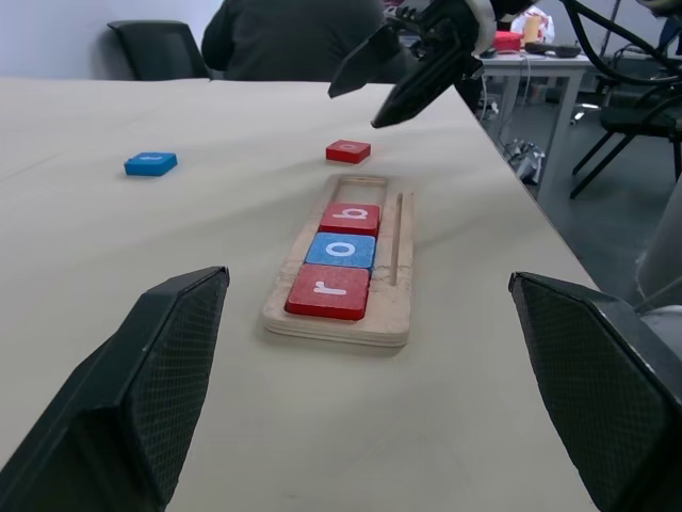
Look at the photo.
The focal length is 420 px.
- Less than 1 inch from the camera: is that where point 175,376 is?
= No.
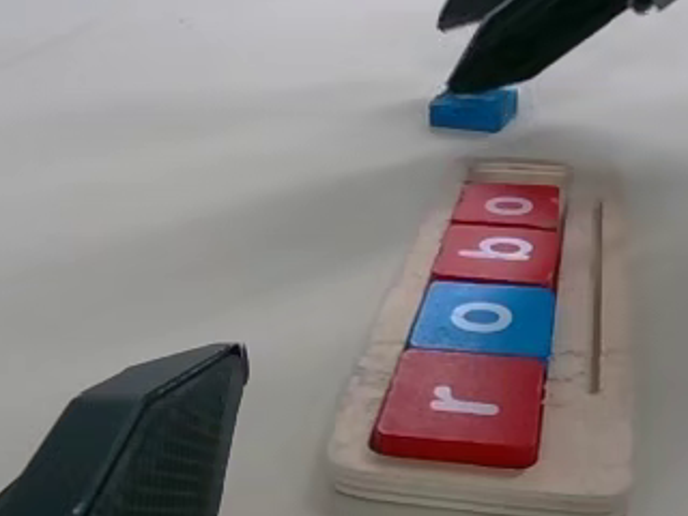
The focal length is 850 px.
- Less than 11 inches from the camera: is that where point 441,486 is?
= Yes.
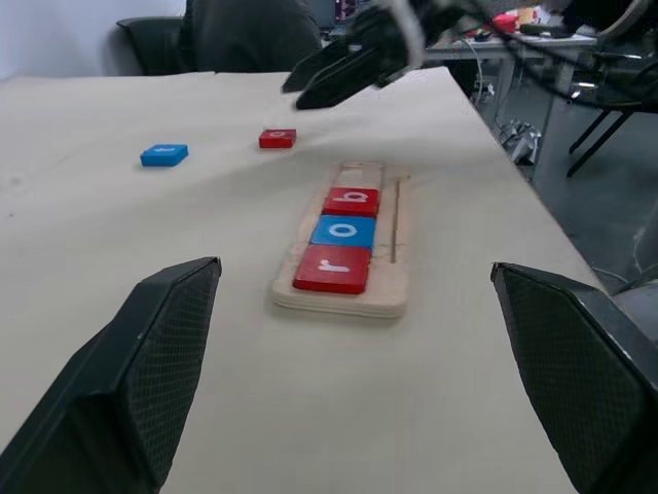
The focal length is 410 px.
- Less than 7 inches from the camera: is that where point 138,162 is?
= No.
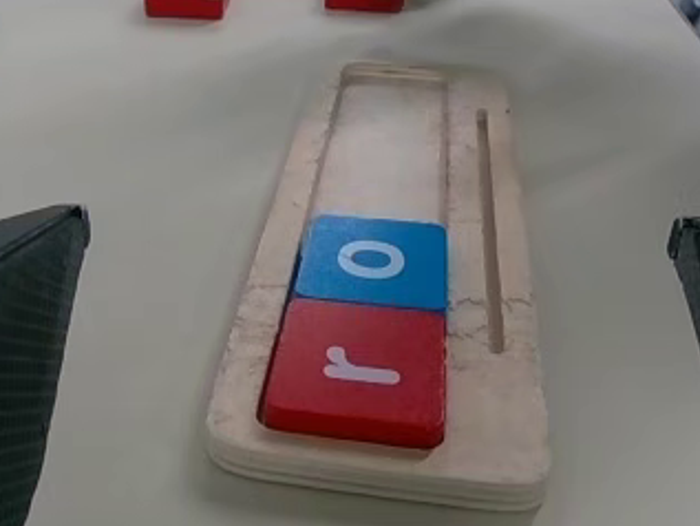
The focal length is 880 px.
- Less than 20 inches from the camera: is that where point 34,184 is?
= Yes.
